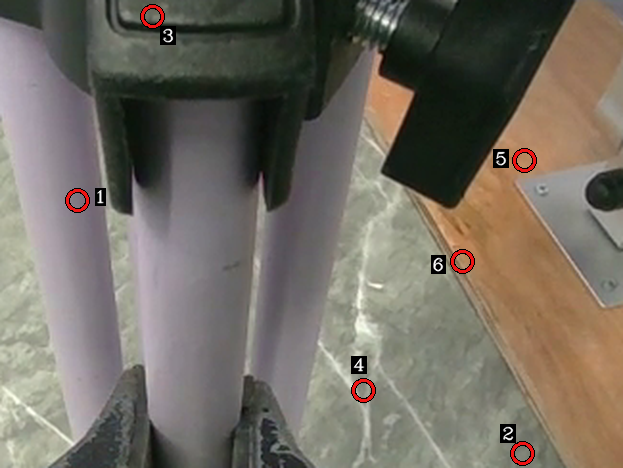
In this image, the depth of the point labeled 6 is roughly 18.7 inches.
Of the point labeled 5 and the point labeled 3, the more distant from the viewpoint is the point labeled 5.
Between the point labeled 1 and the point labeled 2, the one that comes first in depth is the point labeled 1.
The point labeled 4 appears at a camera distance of 16.5 inches.
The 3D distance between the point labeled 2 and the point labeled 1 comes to 12.6 inches.
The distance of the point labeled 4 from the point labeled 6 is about 4.0 inches.
